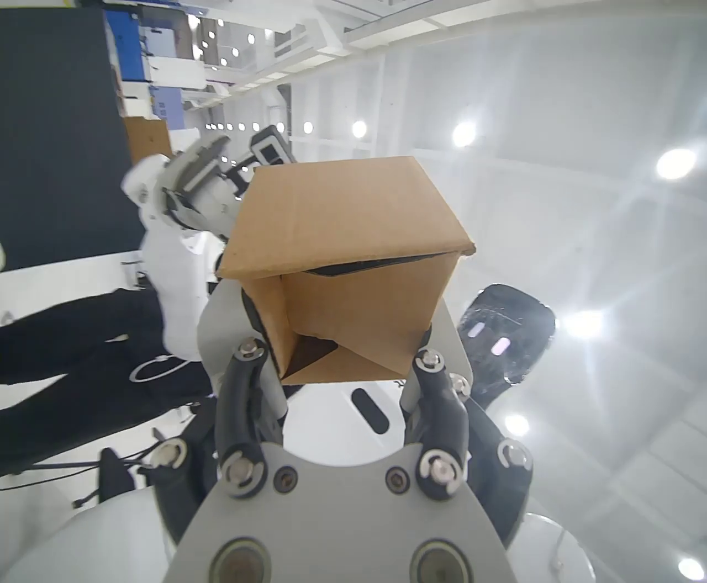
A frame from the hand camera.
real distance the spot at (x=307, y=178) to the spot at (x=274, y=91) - 823.7 centimeters.
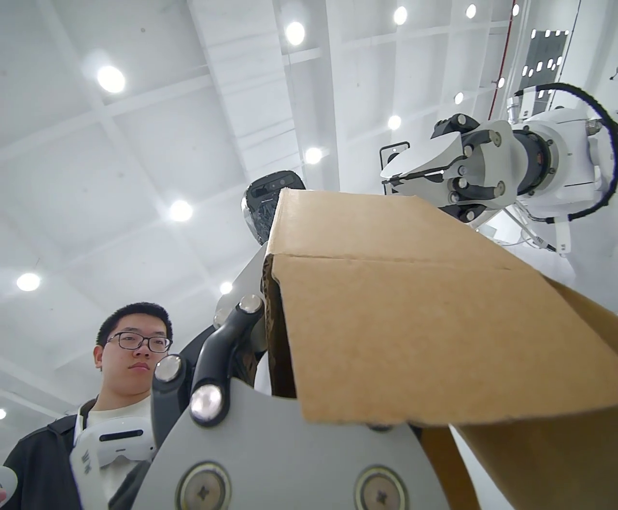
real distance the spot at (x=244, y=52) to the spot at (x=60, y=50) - 208.6 centimeters.
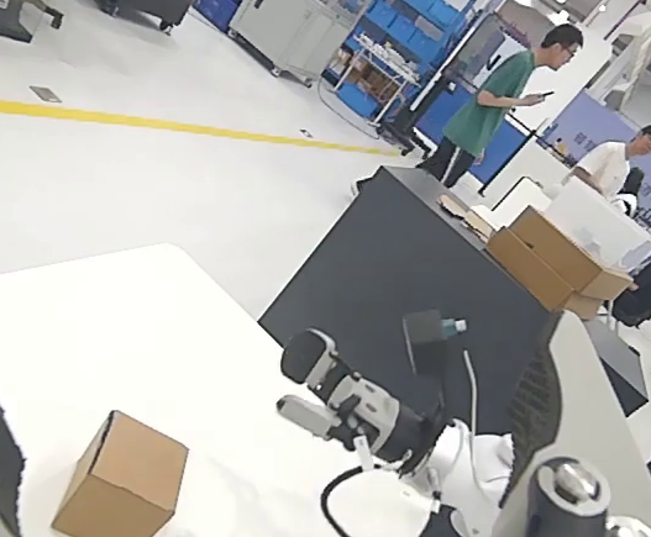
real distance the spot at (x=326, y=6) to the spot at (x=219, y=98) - 213.5 centimeters.
